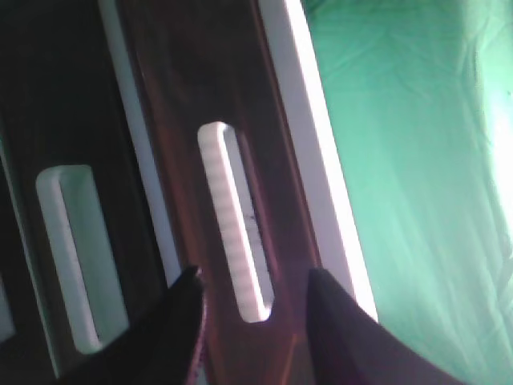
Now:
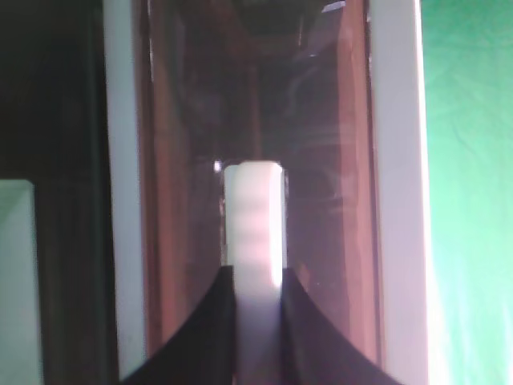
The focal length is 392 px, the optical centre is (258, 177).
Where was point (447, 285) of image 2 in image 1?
[415, 207]
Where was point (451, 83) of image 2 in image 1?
[391, 41]
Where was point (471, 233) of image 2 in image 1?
[427, 161]
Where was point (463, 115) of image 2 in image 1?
[405, 67]
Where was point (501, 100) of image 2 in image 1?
[433, 48]
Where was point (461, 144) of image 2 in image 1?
[407, 91]
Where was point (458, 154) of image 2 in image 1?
[406, 99]
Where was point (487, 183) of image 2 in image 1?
[433, 118]
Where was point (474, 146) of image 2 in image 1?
[417, 90]
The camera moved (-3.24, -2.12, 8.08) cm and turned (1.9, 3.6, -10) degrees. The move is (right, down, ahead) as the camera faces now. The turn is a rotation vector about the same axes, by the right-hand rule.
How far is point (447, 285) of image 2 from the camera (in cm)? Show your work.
Match in image 1: (415, 207)
Lens distortion: small
Without the rotation = (415, 207) rotated by (-1.9, -3.6, 10) degrees = (379, 243)
Shift in x = 379 − 447 = -68 px
Pixels from centre = 379 − 258 = 121 px
Depth = (focal length × move right − pixels from centre × move ahead) / shift = (392 × (-3.24) − 121 × 8.08) / (-68) = (-1270.08 − 977.68) / (-68) = -2247.76 / (-68) = 33.1 cm
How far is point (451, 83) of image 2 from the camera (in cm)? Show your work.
Match in image 1: (391, 41)
Lens distortion: small
Without the rotation = (391, 41) rotated by (-1.9, -3.6, 10) degrees = (383, 80)
Shift in x = 383 − 451 = -68 px
Pixels from centre = 383 − 258 = 125 px
Depth = (focal length × move right − pixels from centre × move ahead) / shift = (392 × (-3.24) − 125 × 8.08) / (-68) = (-1270.08 − 1010) / (-68) = -2280.08 / (-68) = 33.5 cm
